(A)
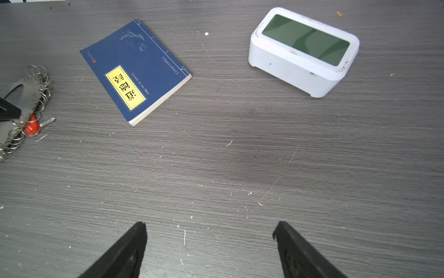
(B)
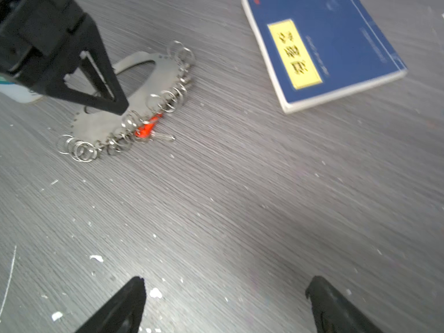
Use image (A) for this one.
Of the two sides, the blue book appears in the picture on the left.
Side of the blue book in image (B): right.
